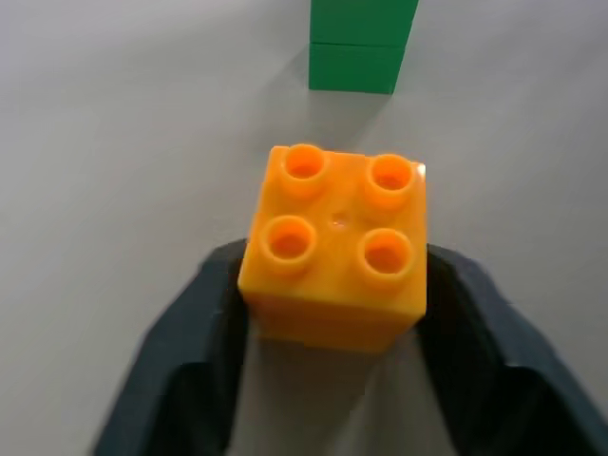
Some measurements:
**Can you tell how far the spot at [266, 334] is from the camera, in cm? No need to be exact.**
9 cm

**What's the depth to the spot at [417, 176], in cm? No need to be exact.**
8 cm

**Which is at less depth: the spot at [336, 112] or the spot at [241, 275]?**
the spot at [241, 275]

**Which is closest to the camera between the spot at [243, 294] and the spot at [336, 81]?**
the spot at [243, 294]

**How far away does the spot at [335, 143] sit from the point where this was shot, in cm? No need to be exact.**
12 cm

**Between the spot at [243, 294] and the spot at [336, 112], how far is it, in cm? No need to be exact.**
8 cm

